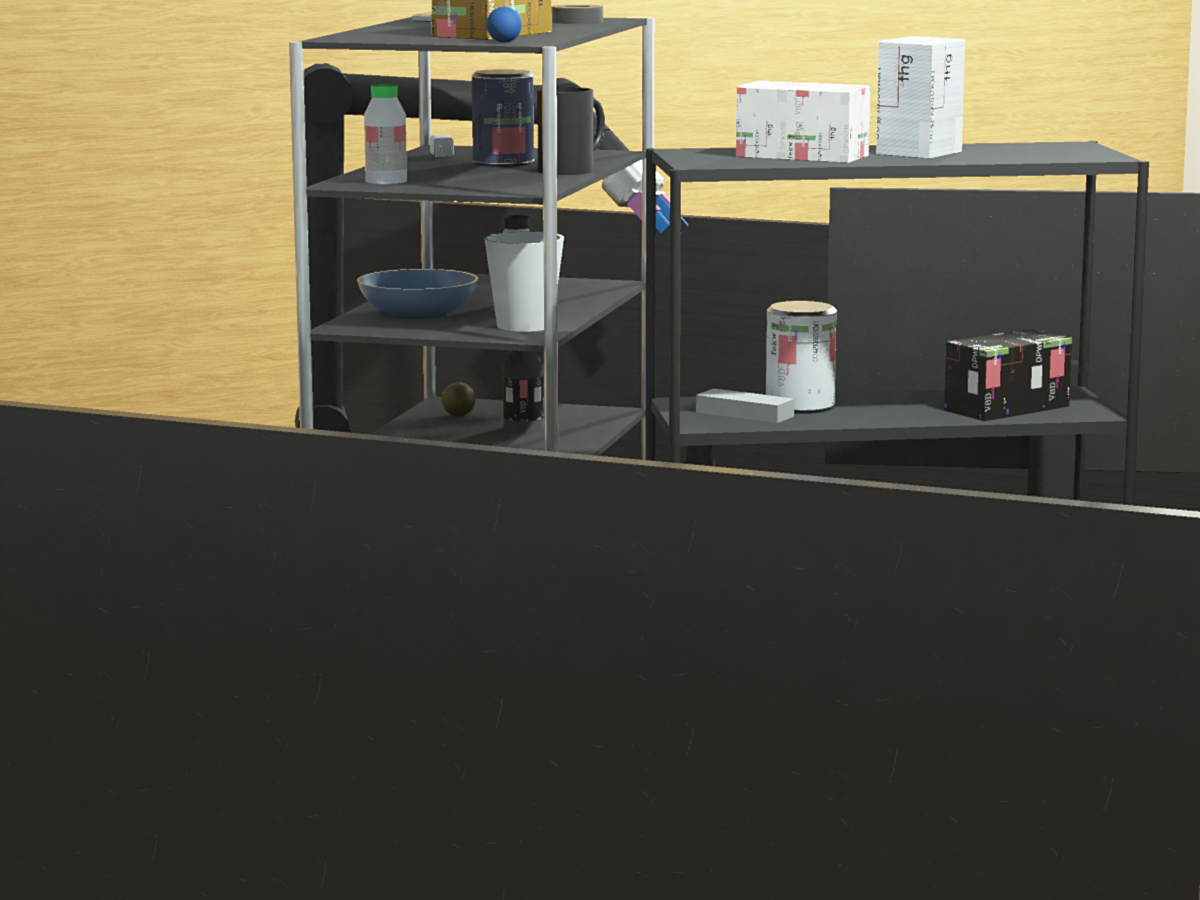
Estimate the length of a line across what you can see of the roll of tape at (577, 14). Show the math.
Real size ≈ 6.1 cm
Edges: (552, 14), (603, 14)
Size in pixels = 603 - 552 = 51 px
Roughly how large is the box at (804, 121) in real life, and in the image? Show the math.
Real size ≈ 13.7 cm
Edges: (736, 119), (868, 124)
Size in pixels = sqrt((868 - 736)^2 + (124 - 119)^2) = 132 px
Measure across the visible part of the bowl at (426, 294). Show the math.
Real size ≈ 12.5 cm
Edges: (363, 294), (471, 294)
Size in pixels = 471 - 363 = 108 px
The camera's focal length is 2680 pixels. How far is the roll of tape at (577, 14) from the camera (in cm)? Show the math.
Distance = focal length * real size / size in pixels = 2680 * 6.1 / 51 = 320.5 cm
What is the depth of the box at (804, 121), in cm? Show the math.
Distance = focal length * real size / size in pixels = 2680 * 13.7 / 132 = 278.2 cm
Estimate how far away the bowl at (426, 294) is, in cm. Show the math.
Distance = focal length * real size / size in pixels = 2680 * 12.5 / 108 = 310.2 cm
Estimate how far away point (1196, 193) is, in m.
3.106
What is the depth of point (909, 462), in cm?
322.0
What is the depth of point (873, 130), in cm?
632.1
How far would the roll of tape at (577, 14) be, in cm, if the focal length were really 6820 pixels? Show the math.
Distance = focal length * real size / size in pixels = 6820 * 6.1 / 51 = 815.7 cm
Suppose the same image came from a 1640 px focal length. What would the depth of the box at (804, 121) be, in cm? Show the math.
Distance = focal length * real size / size in pixels = 1640 * 13.7 / 132 = 170.2 cm
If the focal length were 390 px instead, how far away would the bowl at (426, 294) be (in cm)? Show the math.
Distance = focal length * real size / size in pixels = 390 * 12.5 / 108 = 45.1 cm
